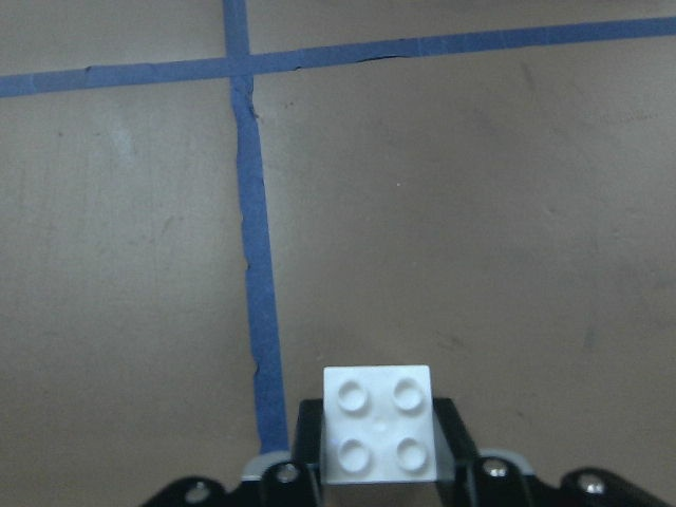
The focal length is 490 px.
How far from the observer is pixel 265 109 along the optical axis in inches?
7.88

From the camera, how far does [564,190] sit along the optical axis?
0.192 metres

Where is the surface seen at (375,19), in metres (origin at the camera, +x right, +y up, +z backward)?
(0.015, 0.103, -0.216)

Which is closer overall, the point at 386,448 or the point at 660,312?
the point at 386,448

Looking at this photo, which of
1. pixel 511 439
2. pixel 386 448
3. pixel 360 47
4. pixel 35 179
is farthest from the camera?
pixel 360 47

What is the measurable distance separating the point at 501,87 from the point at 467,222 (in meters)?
0.064

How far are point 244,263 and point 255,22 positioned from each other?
0.359 ft

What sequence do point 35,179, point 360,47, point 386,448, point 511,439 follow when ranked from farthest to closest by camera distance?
1. point 360,47
2. point 35,179
3. point 511,439
4. point 386,448

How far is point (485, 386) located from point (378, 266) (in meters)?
0.055

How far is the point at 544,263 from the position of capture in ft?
0.598

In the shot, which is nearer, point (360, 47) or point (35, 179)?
point (35, 179)

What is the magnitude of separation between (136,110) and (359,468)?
15.9cm

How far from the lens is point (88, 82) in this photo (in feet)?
0.661

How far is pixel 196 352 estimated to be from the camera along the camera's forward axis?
169 millimetres

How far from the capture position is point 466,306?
0.579 ft

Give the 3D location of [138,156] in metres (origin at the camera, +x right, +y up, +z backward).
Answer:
(-0.079, 0.038, -0.192)

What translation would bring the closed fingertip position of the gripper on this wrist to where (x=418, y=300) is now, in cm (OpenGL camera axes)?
(1.7, 4.1, -1.7)

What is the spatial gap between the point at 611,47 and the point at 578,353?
0.451 feet

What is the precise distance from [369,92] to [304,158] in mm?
41

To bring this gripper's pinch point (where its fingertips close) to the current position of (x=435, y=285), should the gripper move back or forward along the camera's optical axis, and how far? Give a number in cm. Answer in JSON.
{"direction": "forward", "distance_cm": 1.9}

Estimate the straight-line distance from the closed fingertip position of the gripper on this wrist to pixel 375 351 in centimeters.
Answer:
2.6

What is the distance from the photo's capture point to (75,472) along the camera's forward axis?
156 millimetres

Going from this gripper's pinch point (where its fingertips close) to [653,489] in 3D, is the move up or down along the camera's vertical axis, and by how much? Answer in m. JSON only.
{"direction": "down", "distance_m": 0.020}

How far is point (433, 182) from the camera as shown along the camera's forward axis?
0.192m

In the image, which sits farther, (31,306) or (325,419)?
(31,306)

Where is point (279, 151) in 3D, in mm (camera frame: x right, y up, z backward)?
(-24, 40, -194)

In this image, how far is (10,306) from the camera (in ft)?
0.565
